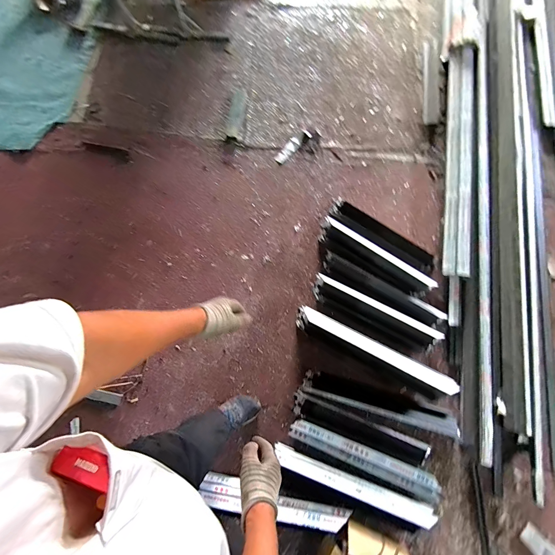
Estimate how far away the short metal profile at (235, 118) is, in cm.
165.8
